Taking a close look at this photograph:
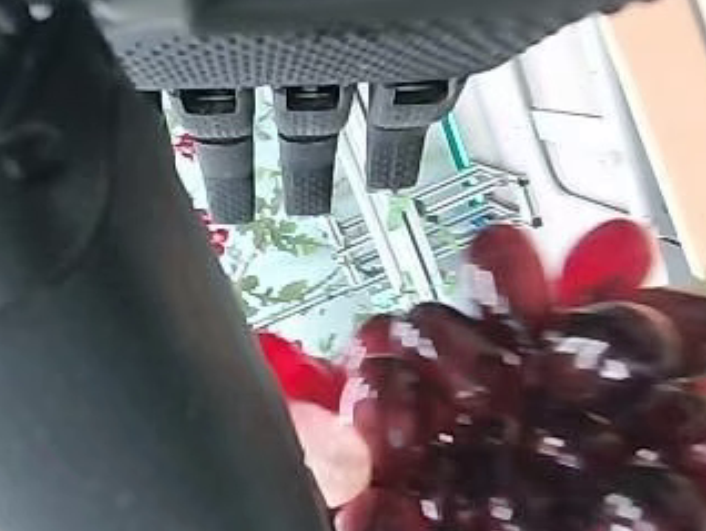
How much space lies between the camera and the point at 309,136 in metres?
0.172

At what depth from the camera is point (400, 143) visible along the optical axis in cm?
16.8

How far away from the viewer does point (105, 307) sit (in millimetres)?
58

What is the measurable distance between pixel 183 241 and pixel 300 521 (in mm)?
41

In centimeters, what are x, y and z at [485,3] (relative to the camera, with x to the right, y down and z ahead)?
(1.1, -2.3, 6.3)

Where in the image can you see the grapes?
(560, 443)

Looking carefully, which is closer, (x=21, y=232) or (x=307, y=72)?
(x=21, y=232)

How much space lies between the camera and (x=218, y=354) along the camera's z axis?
72mm

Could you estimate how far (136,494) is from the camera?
0.217ft

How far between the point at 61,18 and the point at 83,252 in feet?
0.068

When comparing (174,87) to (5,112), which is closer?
(5,112)

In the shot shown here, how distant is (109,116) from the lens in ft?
0.193

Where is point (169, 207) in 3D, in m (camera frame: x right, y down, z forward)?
(-0.018, -0.006, 0.066)

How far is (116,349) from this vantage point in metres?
0.060

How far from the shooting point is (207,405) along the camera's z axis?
0.070 m
